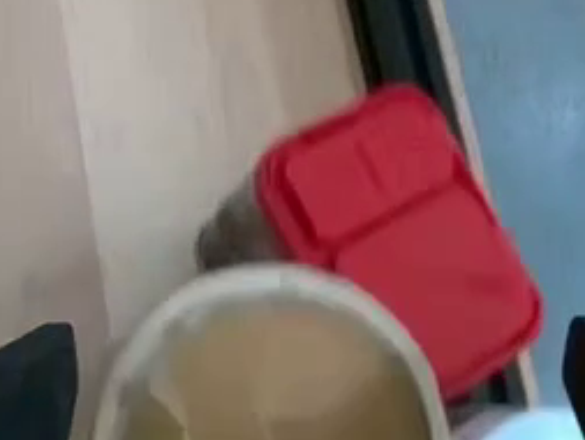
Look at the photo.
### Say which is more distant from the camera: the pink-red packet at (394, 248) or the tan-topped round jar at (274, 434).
Checking the pink-red packet at (394, 248) against the tan-topped round jar at (274, 434), the farther from the camera turns out to be the pink-red packet.

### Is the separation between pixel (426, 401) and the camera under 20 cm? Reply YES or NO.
YES

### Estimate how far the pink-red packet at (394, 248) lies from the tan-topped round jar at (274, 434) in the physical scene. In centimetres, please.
A string stretched from the tan-topped round jar at (274, 434) to the pink-red packet at (394, 248) would measure 5.6 cm.

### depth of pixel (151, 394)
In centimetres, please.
The distance between the lens and pixel (151, 394) is 11.5 cm.

